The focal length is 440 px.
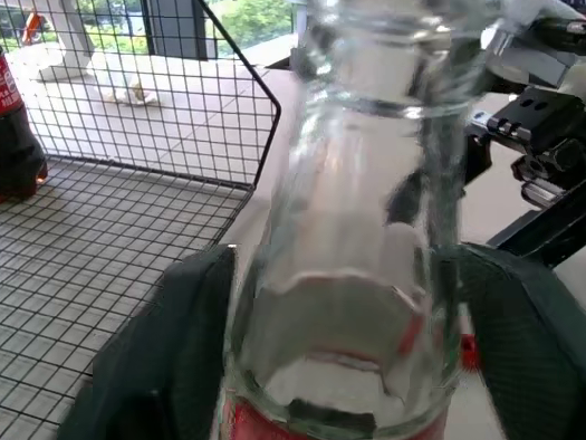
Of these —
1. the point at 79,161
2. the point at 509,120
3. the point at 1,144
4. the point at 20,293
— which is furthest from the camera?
the point at 79,161

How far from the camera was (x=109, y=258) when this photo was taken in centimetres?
28.2

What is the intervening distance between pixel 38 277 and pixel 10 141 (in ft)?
0.35

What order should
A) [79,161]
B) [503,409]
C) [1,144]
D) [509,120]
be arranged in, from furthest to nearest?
[79,161]
[1,144]
[509,120]
[503,409]

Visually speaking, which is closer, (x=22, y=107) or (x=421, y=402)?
(x=421, y=402)

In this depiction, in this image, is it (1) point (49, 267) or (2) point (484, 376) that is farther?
(1) point (49, 267)

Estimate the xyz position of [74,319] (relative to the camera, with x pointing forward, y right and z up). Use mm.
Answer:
(238, -117, -54)

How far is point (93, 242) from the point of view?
0.970 feet

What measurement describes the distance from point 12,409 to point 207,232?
0.487 feet

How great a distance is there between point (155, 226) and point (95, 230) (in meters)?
0.04

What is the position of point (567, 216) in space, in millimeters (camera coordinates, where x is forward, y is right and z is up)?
(187, 119, 2)

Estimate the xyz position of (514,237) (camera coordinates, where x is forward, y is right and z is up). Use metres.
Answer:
(0.198, 0.100, -0.008)

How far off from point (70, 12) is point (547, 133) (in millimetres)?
555

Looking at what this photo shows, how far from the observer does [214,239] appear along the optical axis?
0.30 metres

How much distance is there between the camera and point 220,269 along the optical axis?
3.46 inches

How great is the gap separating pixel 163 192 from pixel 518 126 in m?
0.26

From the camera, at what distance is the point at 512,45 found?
0.17m

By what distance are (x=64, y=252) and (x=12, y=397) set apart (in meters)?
0.11

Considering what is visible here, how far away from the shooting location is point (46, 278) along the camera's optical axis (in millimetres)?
265

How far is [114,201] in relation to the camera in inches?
13.28

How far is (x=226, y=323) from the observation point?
3.50 inches

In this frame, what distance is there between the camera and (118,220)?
31.7 cm

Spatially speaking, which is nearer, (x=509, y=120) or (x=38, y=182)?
(x=509, y=120)
